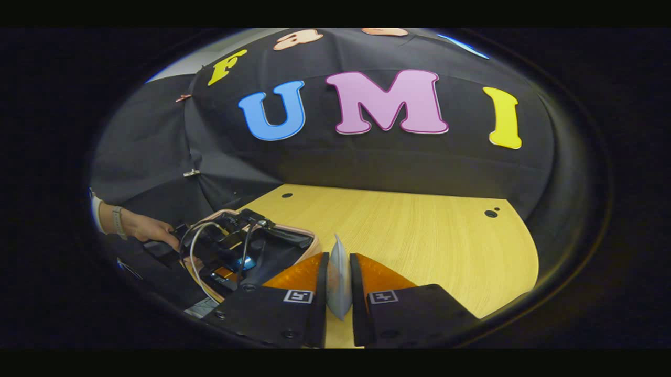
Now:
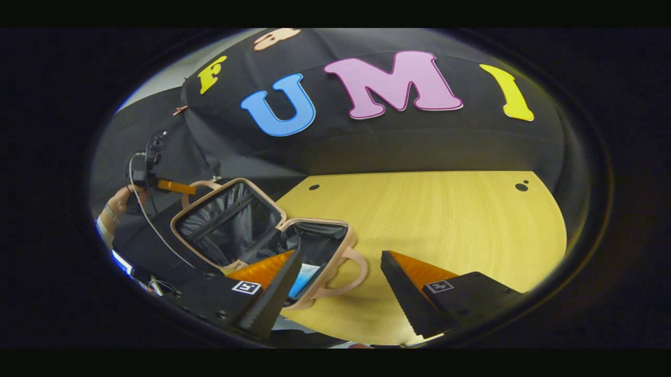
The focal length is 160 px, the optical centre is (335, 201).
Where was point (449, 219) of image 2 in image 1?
[414, 239]
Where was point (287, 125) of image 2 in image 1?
[275, 130]
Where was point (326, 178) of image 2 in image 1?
[300, 188]
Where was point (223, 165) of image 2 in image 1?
[204, 160]
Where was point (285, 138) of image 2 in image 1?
[270, 143]
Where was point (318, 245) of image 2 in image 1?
[282, 251]
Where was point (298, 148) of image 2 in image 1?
[279, 154]
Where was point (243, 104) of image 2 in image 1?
[240, 103]
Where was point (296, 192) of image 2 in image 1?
[269, 198]
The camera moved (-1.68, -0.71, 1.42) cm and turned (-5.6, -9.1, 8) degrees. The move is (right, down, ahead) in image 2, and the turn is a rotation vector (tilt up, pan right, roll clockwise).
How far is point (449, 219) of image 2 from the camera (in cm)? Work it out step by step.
In image 1: (414, 239)
Lens distortion: too large to triangulate
Estimated depth ≈ 33.9 cm
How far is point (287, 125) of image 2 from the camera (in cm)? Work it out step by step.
In image 1: (275, 130)
Lens distortion: too large to triangulate
Estimated depth ≈ 58.3 cm
